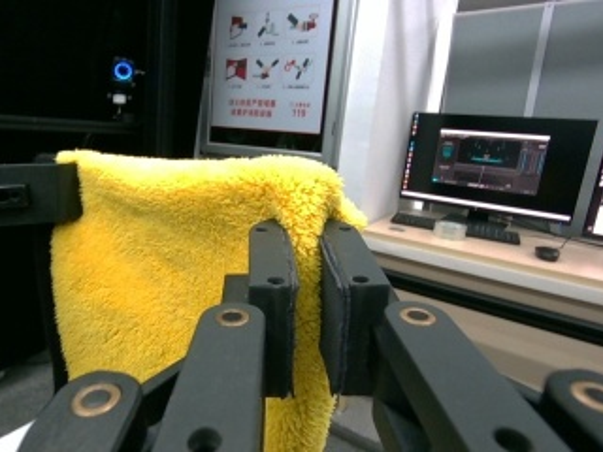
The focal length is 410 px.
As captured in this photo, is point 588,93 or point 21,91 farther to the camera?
point 588,93

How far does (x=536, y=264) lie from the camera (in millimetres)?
1241

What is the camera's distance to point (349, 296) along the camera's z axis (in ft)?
0.26

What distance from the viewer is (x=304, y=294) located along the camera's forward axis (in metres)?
0.10

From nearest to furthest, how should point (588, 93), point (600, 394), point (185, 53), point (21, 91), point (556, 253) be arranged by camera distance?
point (600, 394)
point (21, 91)
point (556, 253)
point (185, 53)
point (588, 93)

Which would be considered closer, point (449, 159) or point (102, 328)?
point (102, 328)

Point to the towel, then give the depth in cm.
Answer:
(176, 274), 14.0 cm

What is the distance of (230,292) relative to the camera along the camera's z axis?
0.09 m

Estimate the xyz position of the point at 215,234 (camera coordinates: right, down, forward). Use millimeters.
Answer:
(-28, 3, 129)

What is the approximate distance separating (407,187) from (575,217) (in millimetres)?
588

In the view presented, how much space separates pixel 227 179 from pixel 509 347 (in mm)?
1405

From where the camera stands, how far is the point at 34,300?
5.041 ft

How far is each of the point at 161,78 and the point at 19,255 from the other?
2.798ft

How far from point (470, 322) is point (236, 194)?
1390 mm

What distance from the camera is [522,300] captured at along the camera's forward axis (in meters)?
1.24

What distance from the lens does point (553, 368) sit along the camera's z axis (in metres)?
1.25

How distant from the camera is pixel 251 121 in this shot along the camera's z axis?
5.205ft

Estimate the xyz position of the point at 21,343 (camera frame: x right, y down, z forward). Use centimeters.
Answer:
(-112.0, 47.2, 153.2)
